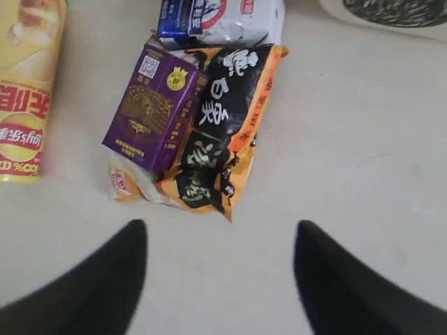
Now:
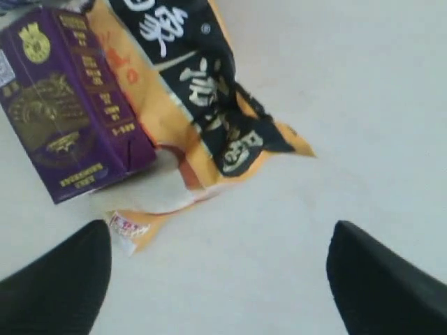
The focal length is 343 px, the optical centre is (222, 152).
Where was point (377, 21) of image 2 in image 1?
out of view
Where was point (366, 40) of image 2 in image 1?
out of view
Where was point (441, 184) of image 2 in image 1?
out of view
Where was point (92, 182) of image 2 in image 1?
moved
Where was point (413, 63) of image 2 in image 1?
out of view
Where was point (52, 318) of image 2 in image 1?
on the gripper
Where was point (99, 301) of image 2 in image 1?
on the gripper
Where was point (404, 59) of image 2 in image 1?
out of view
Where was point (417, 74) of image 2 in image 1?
out of view
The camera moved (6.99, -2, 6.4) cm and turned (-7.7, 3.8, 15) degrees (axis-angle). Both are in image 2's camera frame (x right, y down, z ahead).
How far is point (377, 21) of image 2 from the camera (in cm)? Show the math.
Same point in image 1: out of view, so can't triangulate
Depth ≈ 18.3 cm
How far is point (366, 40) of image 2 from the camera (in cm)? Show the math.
Same point in image 1: out of view, so can't triangulate
Depth ≈ 18.5 cm
